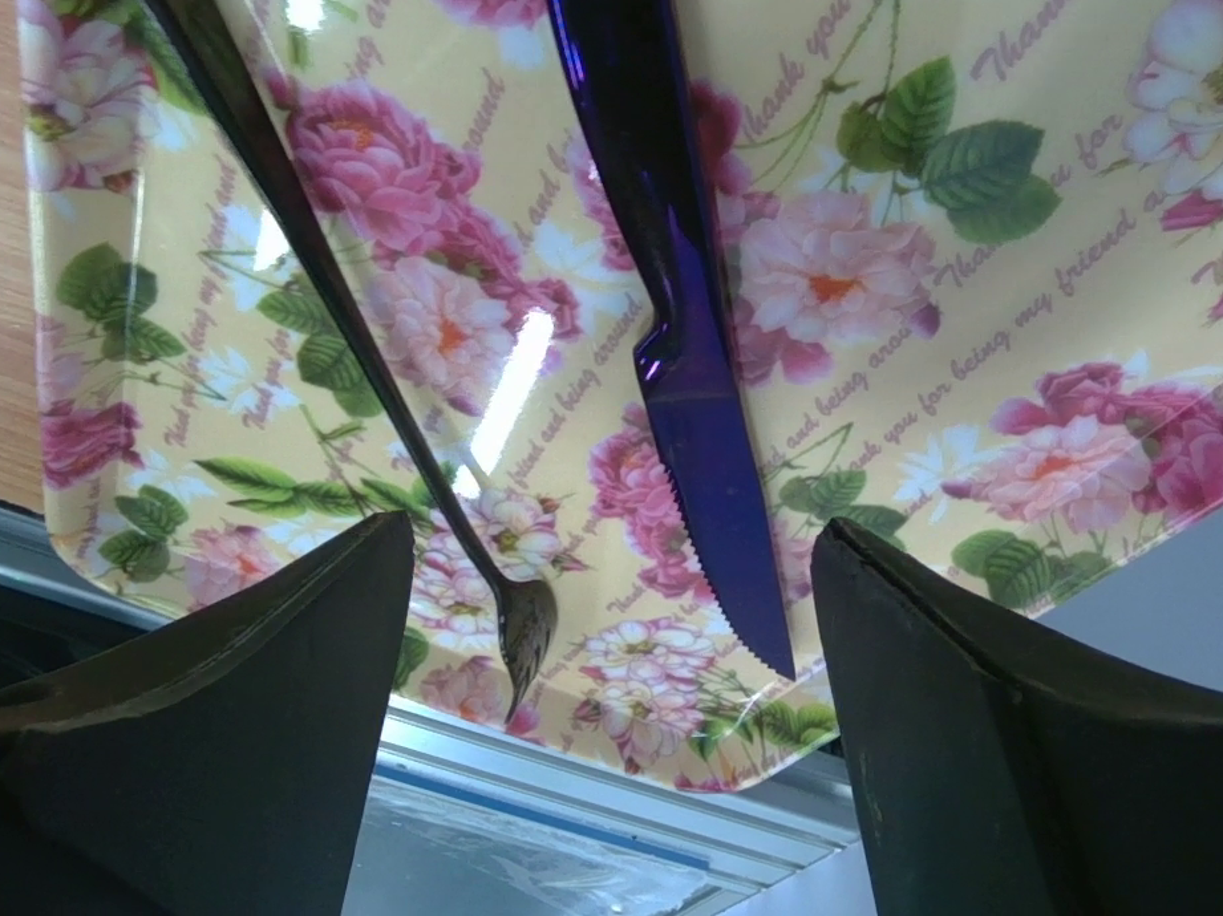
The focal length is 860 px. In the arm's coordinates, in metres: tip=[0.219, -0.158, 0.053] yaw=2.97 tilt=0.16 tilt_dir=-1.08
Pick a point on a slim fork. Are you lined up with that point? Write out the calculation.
Slim fork: at (355, 329)
Spot straight below the gripper: (624, 398)
Offset right in the picture ~ -0.052 m
Offset up in the picture ~ 0.017 m
Picture right, in the arm's axes = (cos(yaw), sin(yaw)) = (cos(2.97), sin(2.97)) = (-0.985, 0.171)
Picture up, in the arm's axes = (-sin(yaw), cos(yaw)) = (-0.171, -0.985)
Move = offset right * picture right + offset up * picture up = -0.052 * (-0.985, 0.171) + 0.017 * (-0.171, -0.985) = (0.048, -0.026) m
Goal = tip + move = (0.219, -0.158) + (0.048, -0.026) = (0.267, -0.184) m
Length of the move = sqrt(0.048**2 + (-0.026)**2) = 0.055 m
Lined up (within 0.02 m)? 0.055 >= 0.02, so no
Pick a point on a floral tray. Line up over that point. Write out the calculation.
Floral tray: at (1049, 357)
Spot straight below the gripper: (624, 398)
Offset right in the picture ~ 0.077 m
Offset up in the picture ~ 0.017 m
Picture right, in the arm's axes = (cos(yaw), sin(yaw)) = (cos(2.97), sin(2.97)) = (-0.985, 0.171)
Picture up, in the arm's axes = (-sin(yaw), cos(yaw)) = (-0.171, -0.985)
Move = offset right * picture right + offset up * picture up = 0.077 * (-0.985, 0.171) + 0.017 * (-0.171, -0.985) = (-0.079, -0.004) m
Goal = tip + move = (0.219, -0.158) + (-0.079, -0.004) = (0.140, -0.162) m
Length of the move = sqrt((-0.079)**2 + (-0.004)**2) = 0.079 m
Lined up to begin with (within 0.02 m)? 0.079 >= 0.02, so no
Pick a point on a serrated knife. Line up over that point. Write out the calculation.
Serrated knife: at (668, 299)
Spot straight below the gripper: (624, 398)
Offset right in the picture ~ 0.008 m
Offset up in the picture ~ 0.028 m
Picture right, in the arm's axes = (cos(yaw), sin(yaw)) = (cos(2.97), sin(2.97)) = (-0.985, 0.171)
Picture up, in the arm's axes = (-sin(yaw), cos(yaw)) = (-0.171, -0.985)
Move = offset right * picture right + offset up * picture up = 0.008 * (-0.985, 0.171) + 0.028 * (-0.171, -0.985) = (-0.013, -0.026) m
Goal = tip + move = (0.219, -0.158) + (-0.013, -0.026) = (0.206, -0.184) m
Length of the move = sqrt((-0.013)**2 + (-0.026)**2) = 0.029 m
Lined up to begin with (within 0.02 m)? 0.029 >= 0.02, so no
